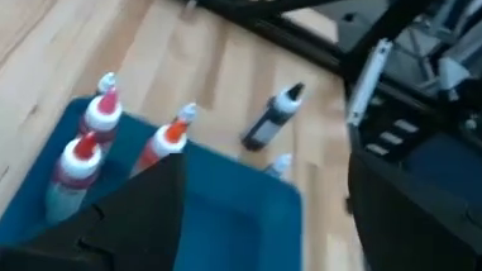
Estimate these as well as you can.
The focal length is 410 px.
A helper must lay a rope straight from the camera to one object. Which requires the shortest rope, the small dark bottle at (285, 103) or the cap at (85, 147)?
(1) the cap
(2) the small dark bottle
1
To put the cap at (85, 147) on the opposite side of the small dark bottle at (285, 103) in the camera's view, should it be moved right or left?
(1) left
(2) right
2
If the photo were rotated 90 degrees counterclockwise, would the small dark bottle at (285, 103) appear above or below the cap at (85, 147)?
(1) below
(2) above
2
